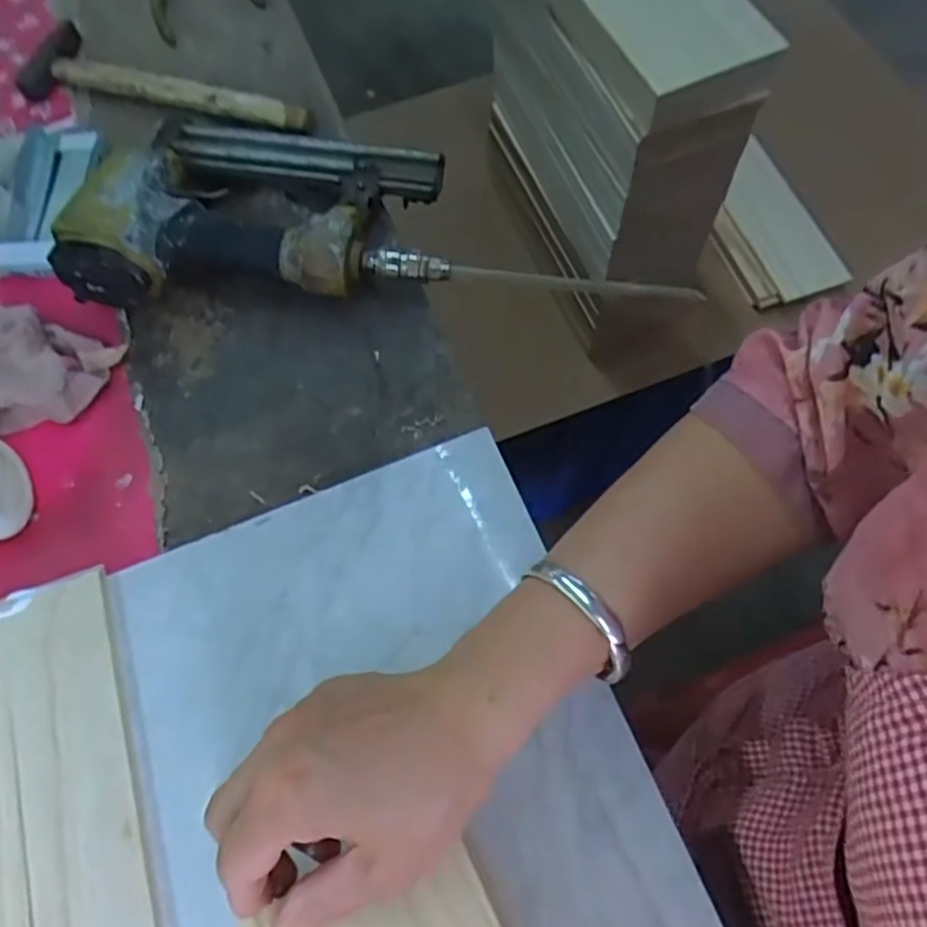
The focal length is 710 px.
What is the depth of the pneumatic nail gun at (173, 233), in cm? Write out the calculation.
Edges: (56, 218), (435, 201)
Physical span ≈ 26.2 cm
Span in pixels = √((435 − 56)² + (218 − 201)²) = 379 px
Distance = focal length × physical span / span in pixels = 710 × 26.2 / 379 = 49.1 cm
